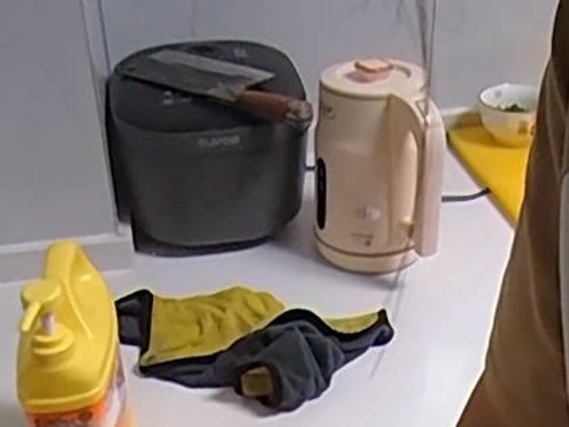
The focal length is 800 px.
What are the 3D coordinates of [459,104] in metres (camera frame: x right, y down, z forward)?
(0.310, -0.194, 1.413)

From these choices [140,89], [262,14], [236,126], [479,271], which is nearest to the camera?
[236,126]

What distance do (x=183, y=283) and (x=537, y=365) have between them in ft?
2.797

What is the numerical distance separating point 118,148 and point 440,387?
574 millimetres

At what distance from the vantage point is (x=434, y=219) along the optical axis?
3.162ft

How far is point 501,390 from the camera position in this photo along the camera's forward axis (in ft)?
1.276

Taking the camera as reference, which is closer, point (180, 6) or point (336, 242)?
point (336, 242)

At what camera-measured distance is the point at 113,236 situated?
3.547 feet

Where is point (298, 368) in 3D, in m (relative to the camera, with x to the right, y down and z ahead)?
(0.015, 0.162, 0.839)

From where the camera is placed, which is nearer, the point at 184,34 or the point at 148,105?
the point at 148,105

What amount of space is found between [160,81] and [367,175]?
0.333m

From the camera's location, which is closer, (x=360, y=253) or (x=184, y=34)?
(x=360, y=253)

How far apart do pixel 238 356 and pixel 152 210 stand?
0.322 metres

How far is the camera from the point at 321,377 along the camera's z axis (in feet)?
2.782

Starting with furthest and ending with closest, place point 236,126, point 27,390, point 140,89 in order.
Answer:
point 140,89
point 236,126
point 27,390

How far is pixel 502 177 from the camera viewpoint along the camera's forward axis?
126.2 cm

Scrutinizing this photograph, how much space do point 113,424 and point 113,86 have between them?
1.895 ft

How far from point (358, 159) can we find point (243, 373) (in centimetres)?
30.7

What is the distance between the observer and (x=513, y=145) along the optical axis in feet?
4.242

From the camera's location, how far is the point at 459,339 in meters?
1.193

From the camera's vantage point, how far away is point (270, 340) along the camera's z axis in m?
0.852

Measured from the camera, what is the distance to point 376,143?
97.0cm

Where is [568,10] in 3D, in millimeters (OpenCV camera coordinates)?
(111, -80, 312)
